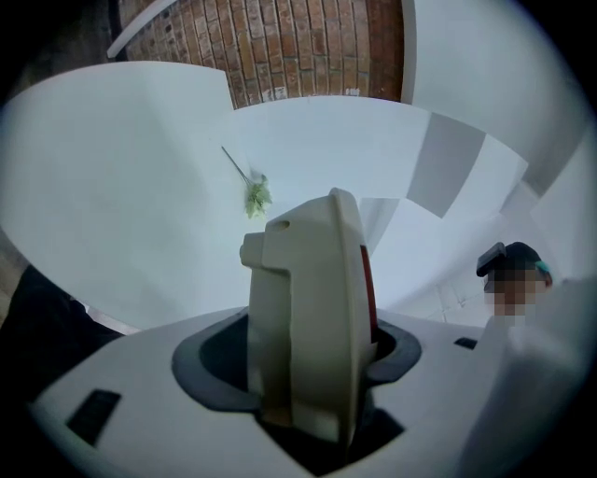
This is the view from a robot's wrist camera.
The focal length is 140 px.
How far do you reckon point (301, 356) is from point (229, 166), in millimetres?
A string stretched from point (301, 356) to point (229, 166) would measure 496 mm.
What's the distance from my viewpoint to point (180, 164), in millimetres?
Point (180, 164) is at a depth of 219 mm.
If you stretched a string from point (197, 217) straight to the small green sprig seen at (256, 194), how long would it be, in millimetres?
distance from point (197, 217) to the small green sprig seen at (256, 194) is roughly 289 mm
